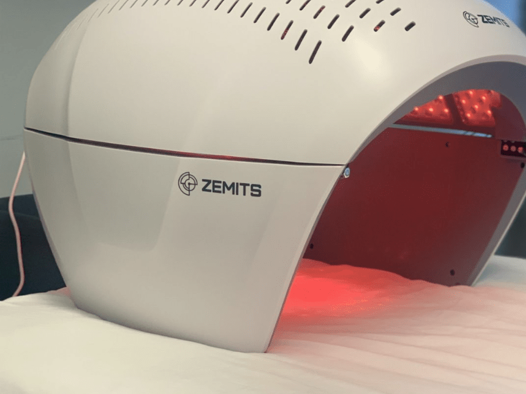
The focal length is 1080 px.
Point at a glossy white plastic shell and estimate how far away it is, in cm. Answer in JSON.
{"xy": [242, 121], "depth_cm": 105.1}
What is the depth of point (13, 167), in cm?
146.5
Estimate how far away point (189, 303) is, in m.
1.093
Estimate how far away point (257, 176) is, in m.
1.051
